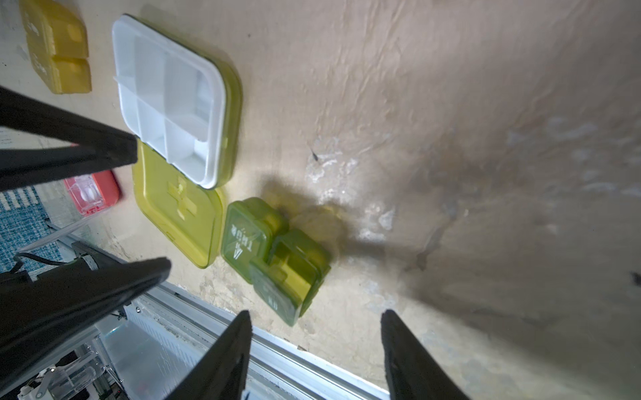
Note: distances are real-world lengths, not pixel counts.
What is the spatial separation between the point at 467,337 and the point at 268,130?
0.130 meters

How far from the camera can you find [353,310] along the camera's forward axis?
0.418 feet

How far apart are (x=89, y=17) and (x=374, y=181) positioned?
0.244 meters

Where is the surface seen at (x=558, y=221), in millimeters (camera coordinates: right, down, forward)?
(78, 7, 72)

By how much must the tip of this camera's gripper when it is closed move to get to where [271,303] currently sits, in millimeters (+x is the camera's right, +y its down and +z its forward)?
(-24, 1, 23)

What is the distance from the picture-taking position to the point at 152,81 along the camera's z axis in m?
0.126

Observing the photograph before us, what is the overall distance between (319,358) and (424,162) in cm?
14.6

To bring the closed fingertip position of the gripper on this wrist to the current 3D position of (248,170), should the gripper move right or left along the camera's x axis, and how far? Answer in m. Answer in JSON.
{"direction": "left", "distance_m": 0.042}

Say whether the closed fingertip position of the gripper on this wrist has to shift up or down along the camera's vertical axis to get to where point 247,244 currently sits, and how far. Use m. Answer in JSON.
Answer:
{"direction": "up", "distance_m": 0.028}

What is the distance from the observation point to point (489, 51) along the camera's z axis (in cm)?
6.8

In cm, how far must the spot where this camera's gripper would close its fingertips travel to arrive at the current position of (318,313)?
5.1

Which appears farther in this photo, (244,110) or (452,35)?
(244,110)

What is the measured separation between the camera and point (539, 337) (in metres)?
0.085

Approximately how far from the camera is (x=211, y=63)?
110 millimetres

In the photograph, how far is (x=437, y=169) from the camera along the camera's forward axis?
85 millimetres

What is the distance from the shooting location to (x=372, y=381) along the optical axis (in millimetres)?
137

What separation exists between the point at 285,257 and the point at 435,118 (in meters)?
0.087

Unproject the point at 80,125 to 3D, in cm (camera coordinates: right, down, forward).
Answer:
(-9.7, -2.8, 9.2)

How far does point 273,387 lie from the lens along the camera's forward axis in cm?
20.5

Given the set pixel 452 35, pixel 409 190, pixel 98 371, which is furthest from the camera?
pixel 98 371

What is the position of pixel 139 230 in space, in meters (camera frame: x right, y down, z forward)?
(-0.201, 0.035, 0.254)

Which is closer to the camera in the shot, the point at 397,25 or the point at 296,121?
the point at 397,25

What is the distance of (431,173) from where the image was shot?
8.6 centimetres

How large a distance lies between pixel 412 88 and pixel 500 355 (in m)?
0.108

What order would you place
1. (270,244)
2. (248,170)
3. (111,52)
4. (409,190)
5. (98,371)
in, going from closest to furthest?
(409,190) → (270,244) → (248,170) → (111,52) → (98,371)

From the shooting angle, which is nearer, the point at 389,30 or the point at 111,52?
the point at 389,30
